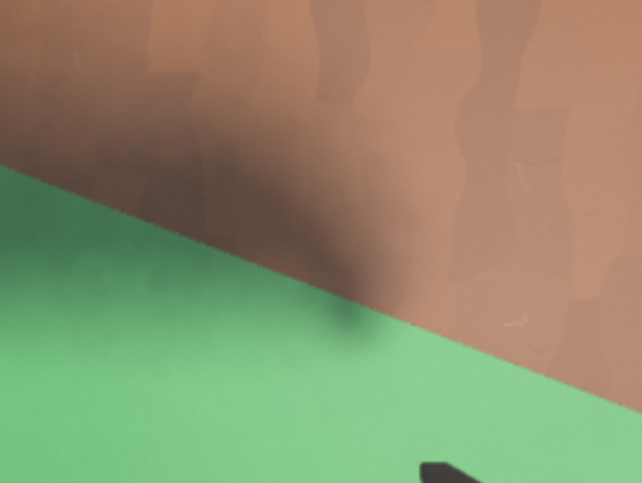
Roughly how far is the surface at (237,141) from the surface at (603,437) in the actual scene, in mm?

105

How far would I have to move to get from the surface at (244,249) to the surface at (144,221) in a straight line, in mm?

22

Camera distance of the surface at (144,221), in mm?

186

How far does the surface at (244,249) lie from the point of view of this shot, in mm?

189

From the surface at (472,45), how far is the surface at (1,48), in mm?

96

The surface at (603,437) is less than 500 millimetres from camera, true? Return a boolean.

true

Depth estimate for the surface at (338,406), please. Measure in mm.

198

